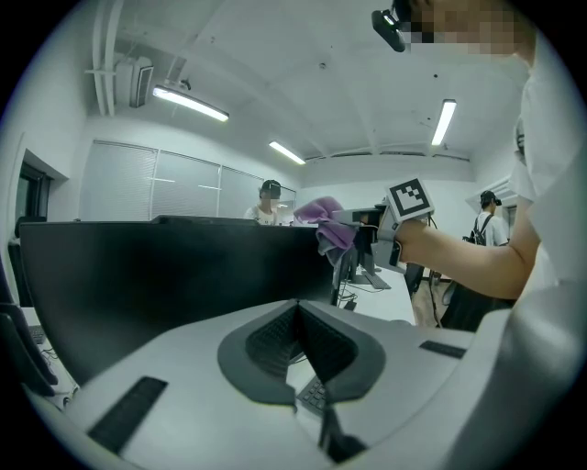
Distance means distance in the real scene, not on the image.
Q: distance between pixel (x=418, y=184) and pixel (x=263, y=109)? -> Approx. 344.6cm
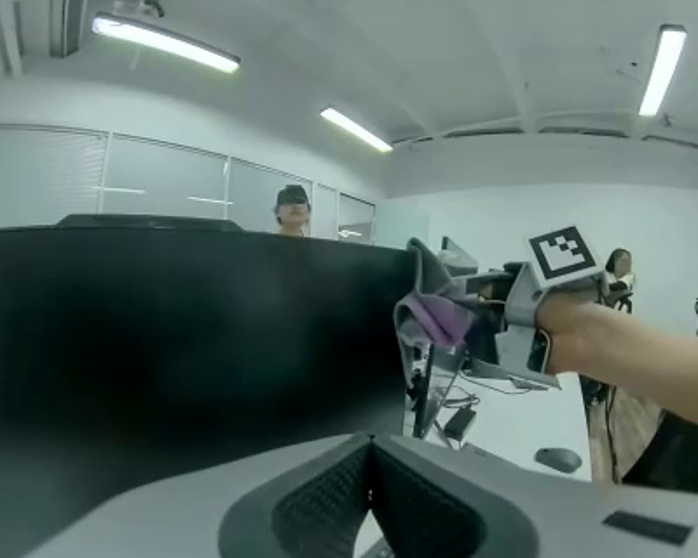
Q: distance between pixel (x=402, y=238) and pixel (x=325, y=319)? -> Approx. 434.0cm
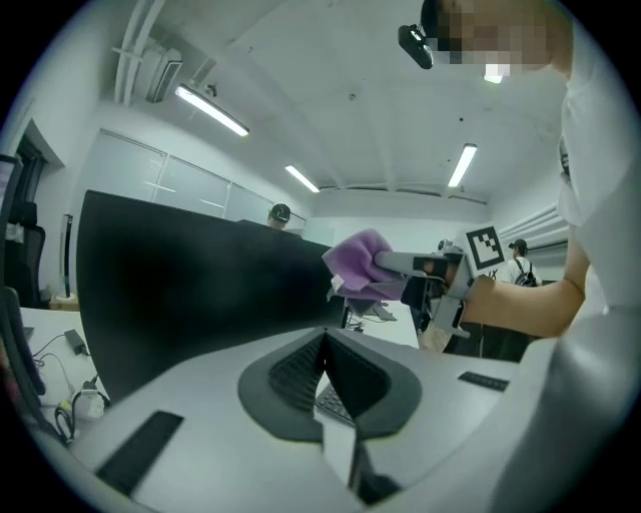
Q: distance between pixel (x=230, y=204) and pixel (x=435, y=238)? -> Approx. 476.1cm
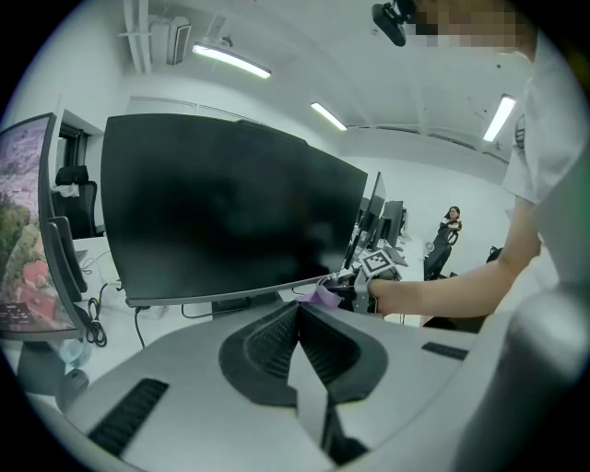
Q: distance between pixel (x=372, y=254) and pixel (x=374, y=136)? -> Approx. 460.2cm
